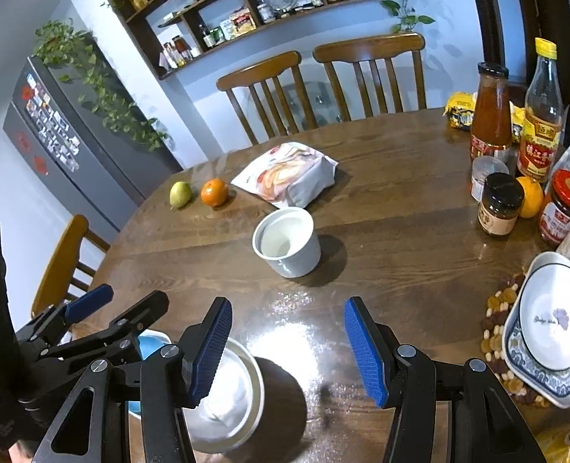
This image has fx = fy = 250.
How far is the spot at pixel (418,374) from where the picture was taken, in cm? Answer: About 6.5 cm.
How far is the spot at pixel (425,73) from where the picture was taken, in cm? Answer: About 100.1 cm.
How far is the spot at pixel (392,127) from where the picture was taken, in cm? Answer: About 49.0 cm.
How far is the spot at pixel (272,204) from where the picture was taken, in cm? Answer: About 46.7 cm.
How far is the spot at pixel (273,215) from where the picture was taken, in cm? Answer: About 35.2 cm.
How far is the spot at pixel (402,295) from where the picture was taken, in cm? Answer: About 26.9 cm.
